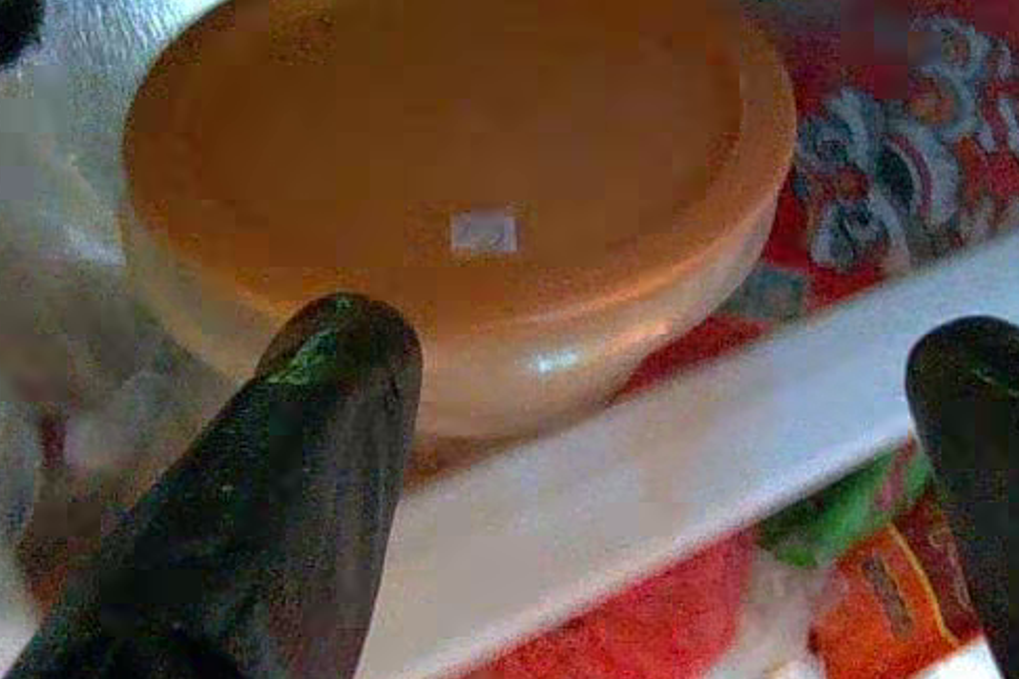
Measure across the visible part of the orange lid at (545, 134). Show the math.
True span ≈ 12.9 cm
Opposite edges: (127, 134), (793, 134)
Span in the image = 793 - 127 = 666 px
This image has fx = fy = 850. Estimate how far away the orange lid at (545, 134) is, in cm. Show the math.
Depth = focal length · true span / span in the image = 850 · 12.9 / 666 = 16.5 cm
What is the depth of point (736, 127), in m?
0.178
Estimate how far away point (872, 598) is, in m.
0.369
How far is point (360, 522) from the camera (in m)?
0.079
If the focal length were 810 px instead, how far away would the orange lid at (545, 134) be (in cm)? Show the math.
Depth = focal length · true span / span in the image = 810 · 12.9 / 666 = 15.7 cm
